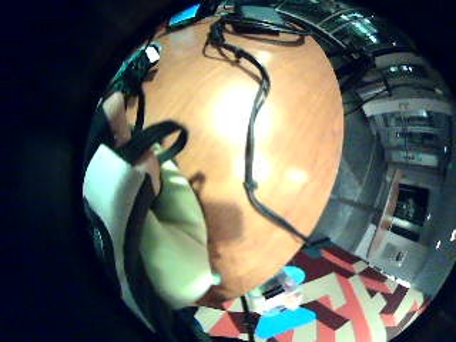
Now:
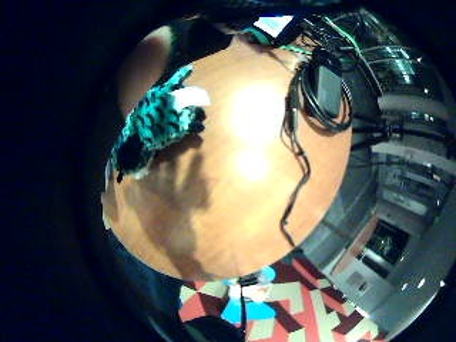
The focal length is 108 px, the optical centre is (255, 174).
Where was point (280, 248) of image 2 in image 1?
[282, 245]
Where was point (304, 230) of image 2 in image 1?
[316, 198]
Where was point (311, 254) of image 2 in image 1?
[339, 239]
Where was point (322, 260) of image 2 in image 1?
[352, 241]
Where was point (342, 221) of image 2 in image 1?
[361, 195]
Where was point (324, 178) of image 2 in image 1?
[308, 92]
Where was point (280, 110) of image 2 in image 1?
[199, 39]
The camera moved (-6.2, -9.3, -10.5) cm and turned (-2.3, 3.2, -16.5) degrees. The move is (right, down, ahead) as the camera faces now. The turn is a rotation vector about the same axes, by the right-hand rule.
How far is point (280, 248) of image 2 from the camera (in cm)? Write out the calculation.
In image 1: (282, 245)
Lens distortion: too large to triangulate
Estimated depth: about 23.6 cm
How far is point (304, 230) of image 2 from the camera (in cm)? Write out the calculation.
In image 1: (316, 198)
Lens distortion: too large to triangulate
Estimated depth: about 23.7 cm
